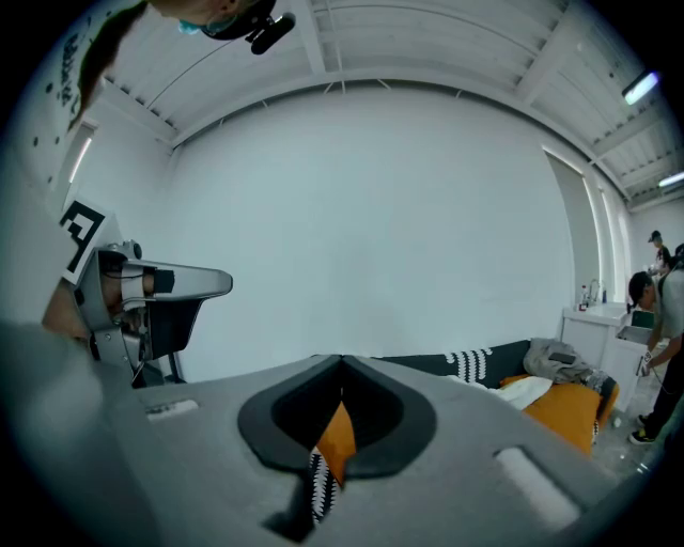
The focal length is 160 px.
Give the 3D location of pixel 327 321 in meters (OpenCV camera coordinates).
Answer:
(-0.094, 0.254, 0.834)

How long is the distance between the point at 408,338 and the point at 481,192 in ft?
3.273

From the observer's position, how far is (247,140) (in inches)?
39.51

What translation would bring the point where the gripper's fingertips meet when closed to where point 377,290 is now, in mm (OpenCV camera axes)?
(175, 34, 715)

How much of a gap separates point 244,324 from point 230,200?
87.9cm

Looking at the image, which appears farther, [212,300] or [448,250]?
[212,300]

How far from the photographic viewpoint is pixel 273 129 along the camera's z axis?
3.214 ft

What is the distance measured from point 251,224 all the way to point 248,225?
0.026 meters

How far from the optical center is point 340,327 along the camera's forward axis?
82.5 cm

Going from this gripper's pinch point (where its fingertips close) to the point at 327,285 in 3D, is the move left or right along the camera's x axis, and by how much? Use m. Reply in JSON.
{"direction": "left", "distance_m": 0.087}

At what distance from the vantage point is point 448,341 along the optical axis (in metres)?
0.752

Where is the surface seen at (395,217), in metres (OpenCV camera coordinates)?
(0.277, -0.306, 0.833)

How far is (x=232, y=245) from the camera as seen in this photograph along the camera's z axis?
93.8 cm

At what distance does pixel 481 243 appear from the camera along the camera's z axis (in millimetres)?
762

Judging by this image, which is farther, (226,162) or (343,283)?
(226,162)

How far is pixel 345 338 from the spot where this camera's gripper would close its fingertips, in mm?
768

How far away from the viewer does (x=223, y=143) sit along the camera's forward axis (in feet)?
3.417

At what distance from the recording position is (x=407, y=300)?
2.622 ft

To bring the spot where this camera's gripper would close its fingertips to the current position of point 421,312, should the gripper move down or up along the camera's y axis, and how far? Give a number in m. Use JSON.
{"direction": "down", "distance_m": 0.152}

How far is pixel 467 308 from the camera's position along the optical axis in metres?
0.752

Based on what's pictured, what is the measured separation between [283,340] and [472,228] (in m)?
1.267

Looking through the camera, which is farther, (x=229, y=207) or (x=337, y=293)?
(x=229, y=207)

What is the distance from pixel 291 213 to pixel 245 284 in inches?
20.56

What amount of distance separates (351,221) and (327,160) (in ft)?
1.510

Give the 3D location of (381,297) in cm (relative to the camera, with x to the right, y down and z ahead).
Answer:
(18.5, 12.5, 81.6)
